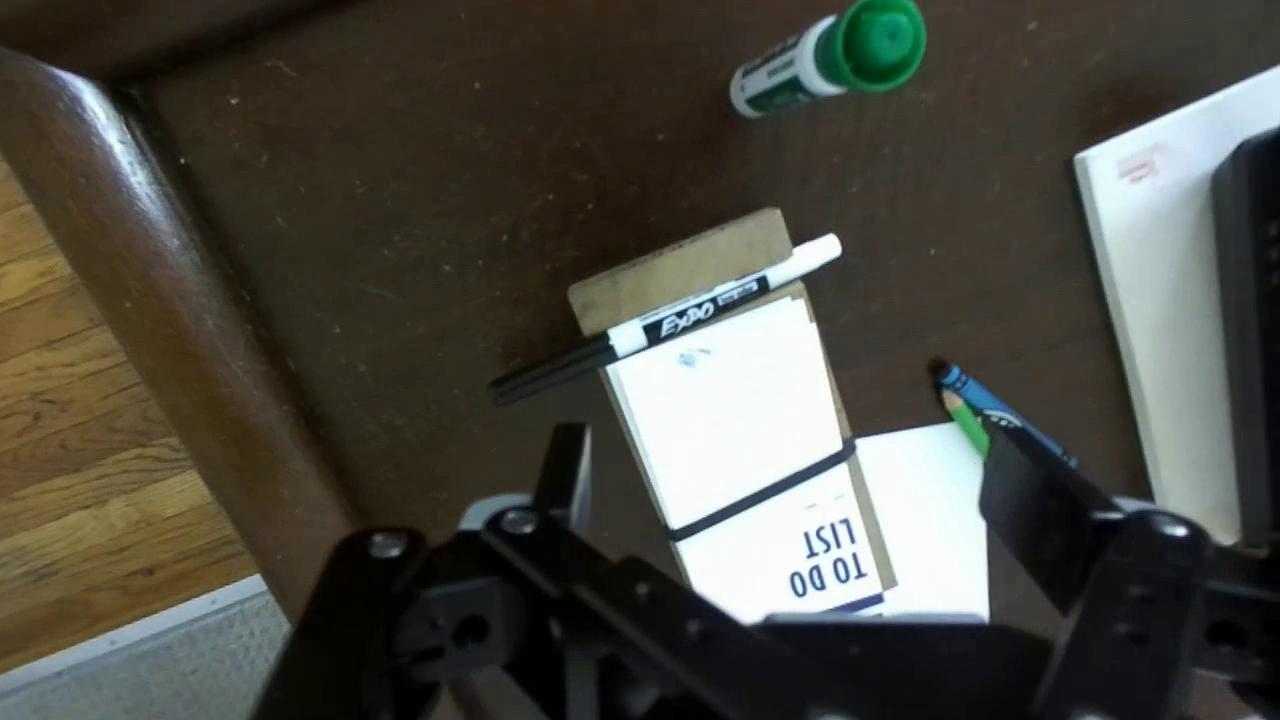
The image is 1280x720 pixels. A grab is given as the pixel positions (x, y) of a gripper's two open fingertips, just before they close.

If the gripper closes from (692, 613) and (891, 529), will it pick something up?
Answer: No

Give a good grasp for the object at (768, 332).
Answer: [[623, 458], [838, 376]]

